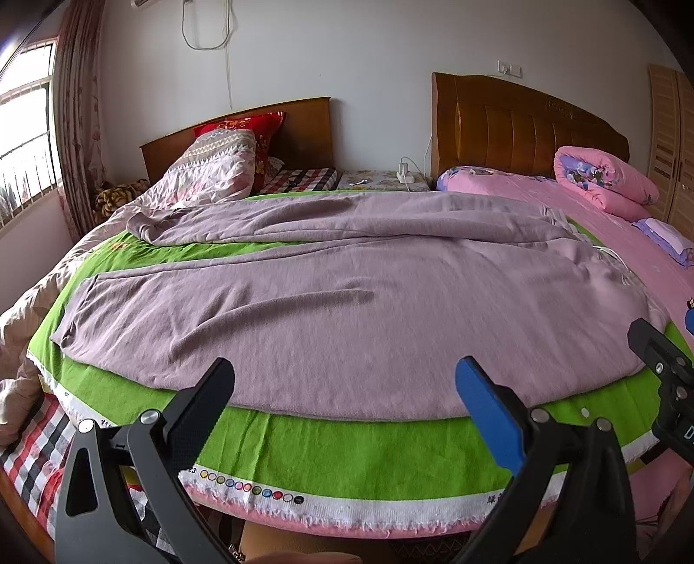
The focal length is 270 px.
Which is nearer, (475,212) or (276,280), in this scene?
(276,280)

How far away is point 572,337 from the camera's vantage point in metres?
0.185

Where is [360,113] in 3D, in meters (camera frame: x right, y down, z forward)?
(0.087, -1.030, 1.373)

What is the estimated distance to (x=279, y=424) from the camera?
0.559ft

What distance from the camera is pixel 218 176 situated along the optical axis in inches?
42.73

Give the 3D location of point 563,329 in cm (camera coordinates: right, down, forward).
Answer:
(20.9, 4.2, 19.5)

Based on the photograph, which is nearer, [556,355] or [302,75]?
[556,355]

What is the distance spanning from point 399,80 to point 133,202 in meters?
1.676

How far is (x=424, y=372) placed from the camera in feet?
0.628

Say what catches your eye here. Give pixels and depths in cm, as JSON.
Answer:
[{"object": "green cloth", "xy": [347, 451], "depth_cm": 15.2}]

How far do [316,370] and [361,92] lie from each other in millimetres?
1630

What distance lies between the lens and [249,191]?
1113 millimetres

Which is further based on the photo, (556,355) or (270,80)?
(270,80)

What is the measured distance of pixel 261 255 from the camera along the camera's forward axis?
13.31 inches

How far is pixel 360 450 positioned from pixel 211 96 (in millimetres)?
2012

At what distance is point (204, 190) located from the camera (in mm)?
1047

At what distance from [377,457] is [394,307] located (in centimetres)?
14.0

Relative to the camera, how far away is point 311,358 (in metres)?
0.212
